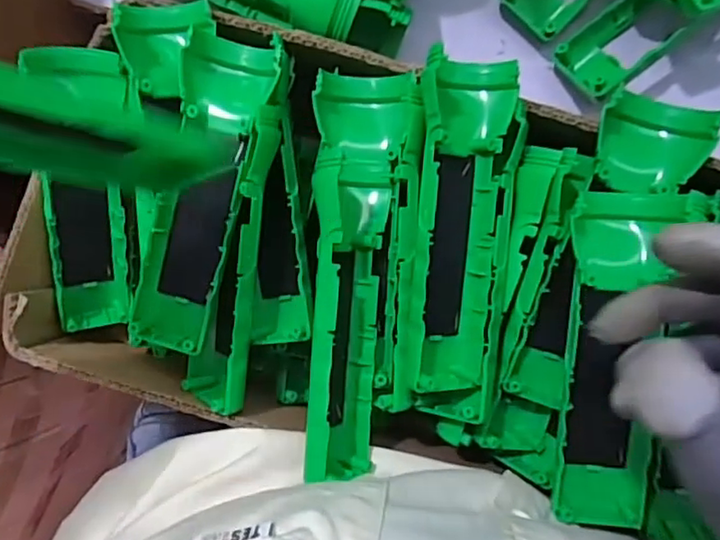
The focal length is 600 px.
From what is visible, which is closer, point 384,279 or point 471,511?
point 471,511

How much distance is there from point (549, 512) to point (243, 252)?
0.668 feet

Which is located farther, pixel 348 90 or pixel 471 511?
pixel 348 90

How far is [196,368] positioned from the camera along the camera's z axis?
1.121 feet

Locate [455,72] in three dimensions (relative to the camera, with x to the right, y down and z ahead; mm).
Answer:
(46, -96, 302)

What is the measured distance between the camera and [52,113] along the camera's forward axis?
193 millimetres

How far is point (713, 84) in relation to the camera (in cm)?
35.2

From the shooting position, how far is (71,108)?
0.199 meters

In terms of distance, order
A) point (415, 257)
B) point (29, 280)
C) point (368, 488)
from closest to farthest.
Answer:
point (368, 488) < point (415, 257) < point (29, 280)

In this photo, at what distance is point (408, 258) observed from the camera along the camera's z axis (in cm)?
30.0

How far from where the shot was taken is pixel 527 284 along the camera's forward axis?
32.1cm

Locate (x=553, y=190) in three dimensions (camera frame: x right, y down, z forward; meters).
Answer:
(0.094, -0.039, 0.306)

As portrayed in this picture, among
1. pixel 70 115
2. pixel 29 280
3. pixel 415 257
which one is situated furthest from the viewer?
pixel 29 280

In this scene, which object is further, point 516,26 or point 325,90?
point 516,26

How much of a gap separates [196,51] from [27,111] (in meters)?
0.132

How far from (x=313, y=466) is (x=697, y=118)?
0.800 ft

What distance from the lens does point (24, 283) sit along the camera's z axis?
0.329m

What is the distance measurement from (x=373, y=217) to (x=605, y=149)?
0.118 metres

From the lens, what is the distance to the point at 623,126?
0.315 meters

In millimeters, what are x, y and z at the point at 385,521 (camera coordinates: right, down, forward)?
(9, 94, 225)

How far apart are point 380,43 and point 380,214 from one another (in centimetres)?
11.5

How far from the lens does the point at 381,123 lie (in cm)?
31.5

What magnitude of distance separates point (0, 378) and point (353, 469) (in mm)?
386
